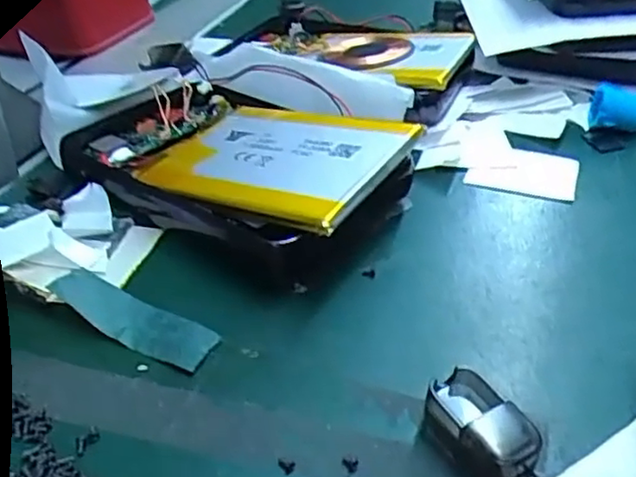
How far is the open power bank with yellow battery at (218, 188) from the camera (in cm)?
22.5
